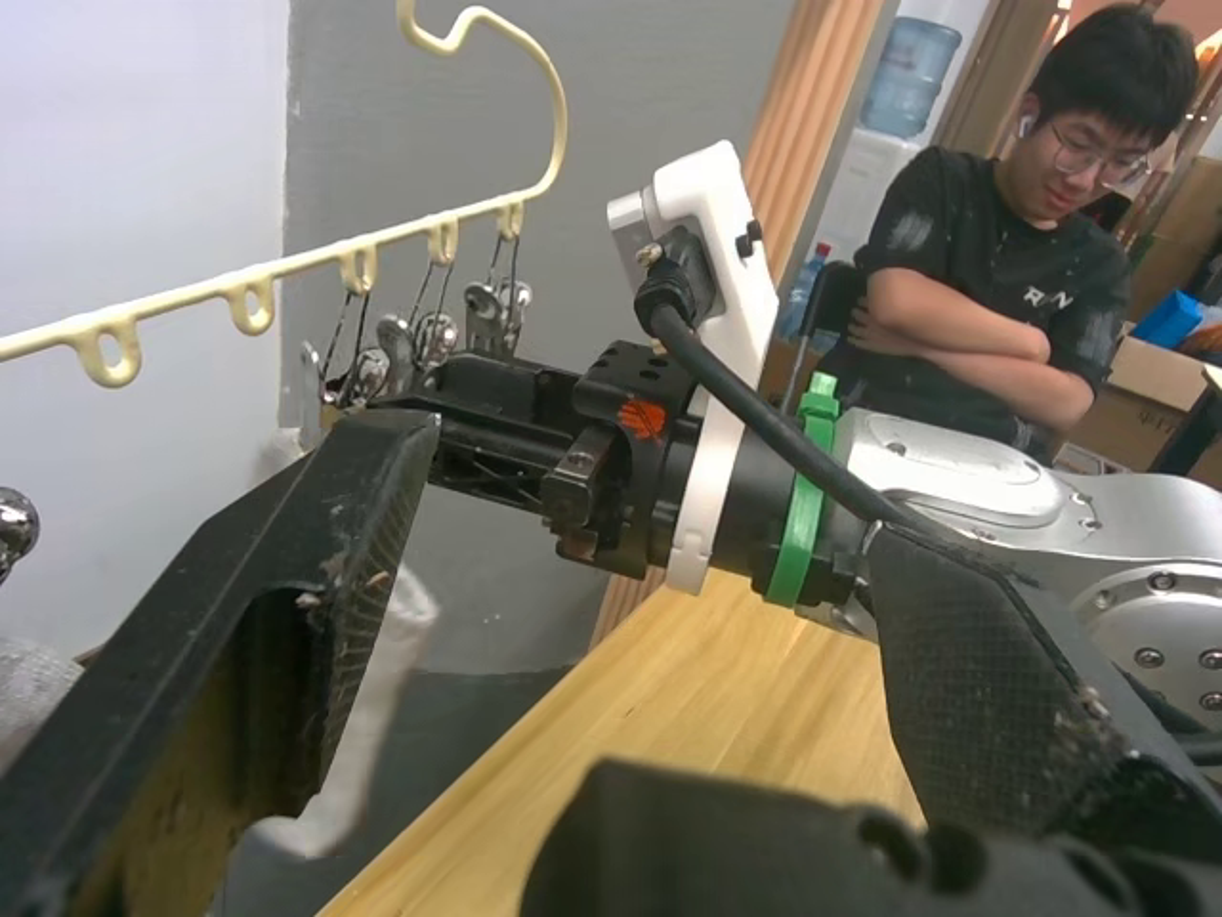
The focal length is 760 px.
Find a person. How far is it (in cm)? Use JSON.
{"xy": [1003, 249], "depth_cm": 105.5}
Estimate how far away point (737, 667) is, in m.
0.47
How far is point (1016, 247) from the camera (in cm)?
105.5
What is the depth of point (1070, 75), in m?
0.94
